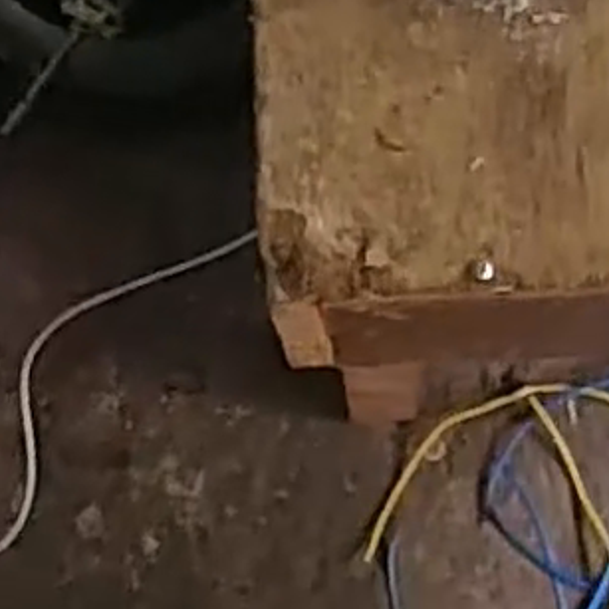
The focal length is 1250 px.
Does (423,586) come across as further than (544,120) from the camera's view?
Yes

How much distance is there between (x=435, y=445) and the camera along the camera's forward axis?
0.764 metres

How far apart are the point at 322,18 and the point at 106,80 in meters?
0.344

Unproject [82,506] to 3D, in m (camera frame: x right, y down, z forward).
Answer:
(-0.128, 0.115, 0.768)

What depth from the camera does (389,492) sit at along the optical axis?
2.481 feet

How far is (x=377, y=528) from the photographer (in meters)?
0.751

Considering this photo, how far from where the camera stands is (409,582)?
0.742 m

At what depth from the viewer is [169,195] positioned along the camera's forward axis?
2.621ft

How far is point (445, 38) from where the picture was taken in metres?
0.475

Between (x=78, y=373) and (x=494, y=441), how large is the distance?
10.03 inches

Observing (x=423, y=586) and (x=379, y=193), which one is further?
(x=423, y=586)

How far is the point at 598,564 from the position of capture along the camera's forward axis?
733 mm

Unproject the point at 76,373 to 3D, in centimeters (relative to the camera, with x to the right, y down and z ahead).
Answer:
(-13.7, 4.0, 78.6)

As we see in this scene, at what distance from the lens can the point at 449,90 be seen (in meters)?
0.469

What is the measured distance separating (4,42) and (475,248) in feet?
1.419

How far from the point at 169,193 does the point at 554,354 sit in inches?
10.26

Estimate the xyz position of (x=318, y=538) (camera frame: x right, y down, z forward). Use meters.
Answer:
(0.009, 0.134, 0.757)

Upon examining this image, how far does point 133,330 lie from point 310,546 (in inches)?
6.64

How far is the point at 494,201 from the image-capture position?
1.486 ft

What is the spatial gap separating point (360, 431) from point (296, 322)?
1.012 ft
